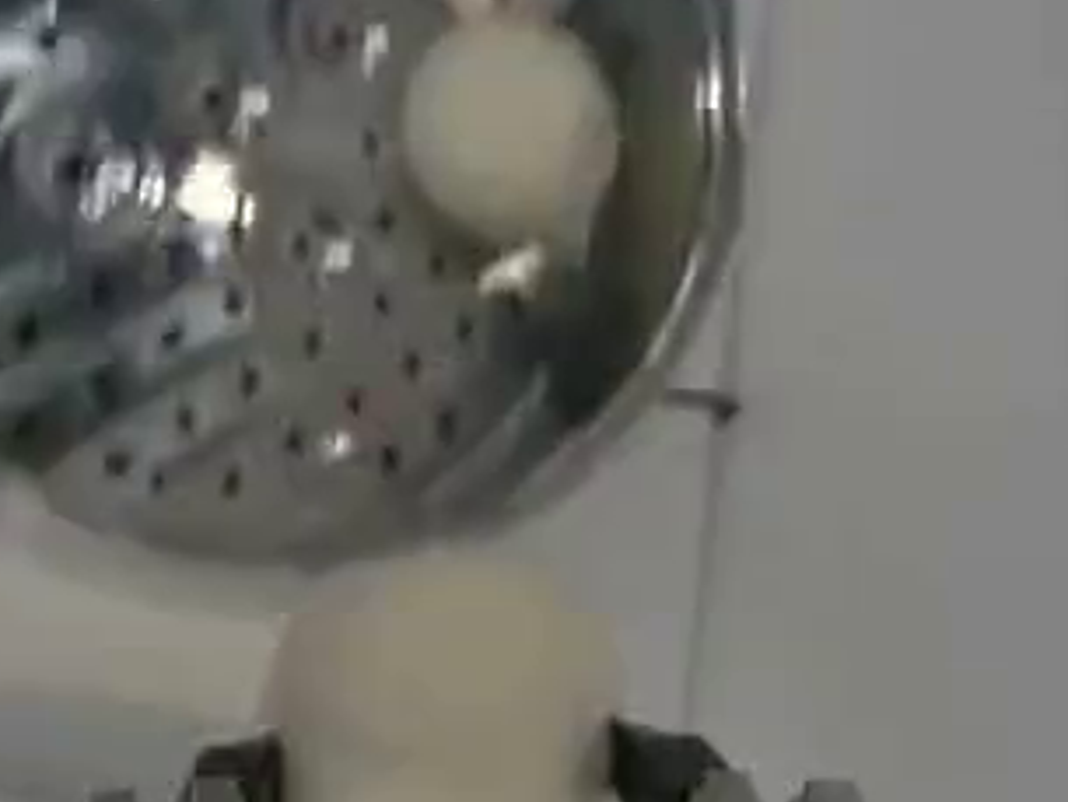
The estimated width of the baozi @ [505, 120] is 6.9 cm.
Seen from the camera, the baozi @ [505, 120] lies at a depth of 35.5 cm.
